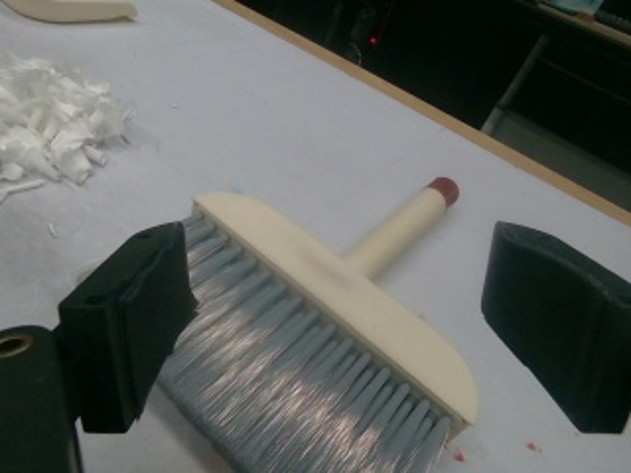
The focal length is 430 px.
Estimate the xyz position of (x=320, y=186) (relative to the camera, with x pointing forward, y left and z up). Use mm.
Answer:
(297, -3, 35)

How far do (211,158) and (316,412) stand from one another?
0.181m

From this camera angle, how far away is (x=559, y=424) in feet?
0.679

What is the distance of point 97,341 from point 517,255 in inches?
3.09

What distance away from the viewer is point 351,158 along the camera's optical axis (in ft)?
1.110

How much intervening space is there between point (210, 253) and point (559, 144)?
161.0 centimetres

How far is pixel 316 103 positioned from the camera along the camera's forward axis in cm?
39.6

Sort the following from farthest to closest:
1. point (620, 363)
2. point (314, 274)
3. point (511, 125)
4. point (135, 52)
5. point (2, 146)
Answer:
point (511, 125), point (135, 52), point (2, 146), point (314, 274), point (620, 363)

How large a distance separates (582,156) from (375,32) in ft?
3.029

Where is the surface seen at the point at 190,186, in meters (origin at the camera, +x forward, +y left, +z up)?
(0.255, 0.075, 0.030)

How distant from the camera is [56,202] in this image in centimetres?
21.3

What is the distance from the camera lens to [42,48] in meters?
0.326

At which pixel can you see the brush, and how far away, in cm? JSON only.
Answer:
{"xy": [330, 326], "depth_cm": 19.0}

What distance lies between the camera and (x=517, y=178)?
0.403 metres

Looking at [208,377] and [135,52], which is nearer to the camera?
[208,377]

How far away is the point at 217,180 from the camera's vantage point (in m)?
0.267

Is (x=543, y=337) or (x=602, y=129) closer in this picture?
(x=543, y=337)

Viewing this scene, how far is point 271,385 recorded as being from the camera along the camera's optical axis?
0.170 m
